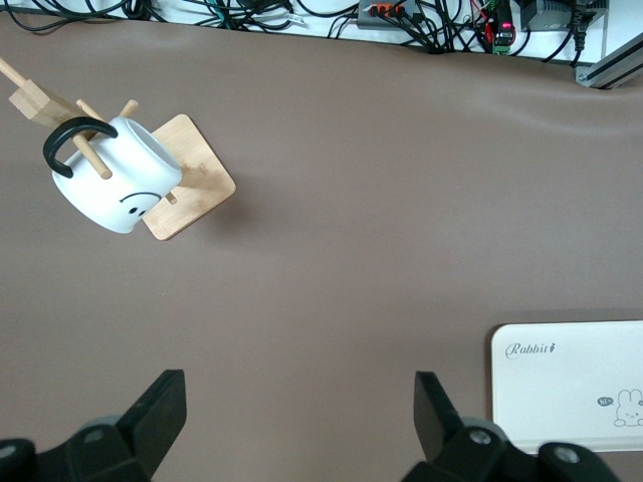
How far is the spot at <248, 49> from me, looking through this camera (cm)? Around 66.6 cm.
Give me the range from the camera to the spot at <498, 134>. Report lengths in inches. 26.6 in or so.
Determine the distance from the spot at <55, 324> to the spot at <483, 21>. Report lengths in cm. roughly 89.7 cm
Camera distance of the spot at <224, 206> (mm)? The camera is 658 mm from the spot at <224, 206>.
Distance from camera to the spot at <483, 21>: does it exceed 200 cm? nope
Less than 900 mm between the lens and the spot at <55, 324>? yep
